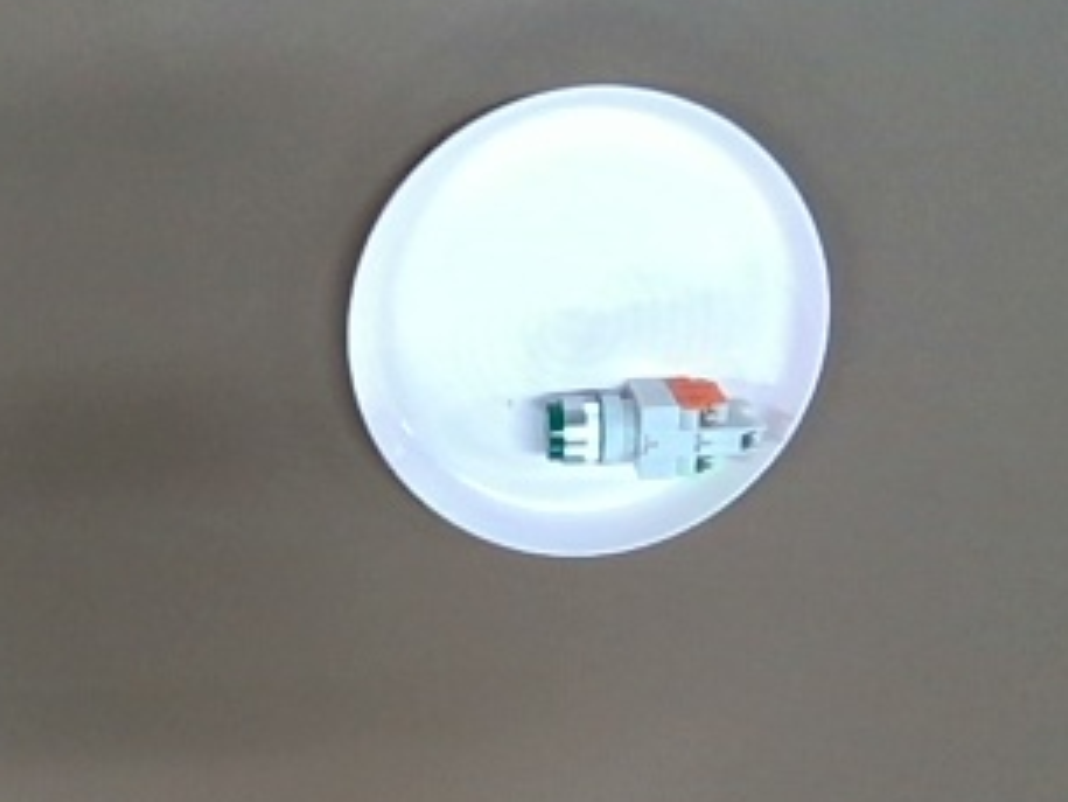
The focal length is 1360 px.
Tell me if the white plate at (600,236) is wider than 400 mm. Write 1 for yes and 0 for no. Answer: 0
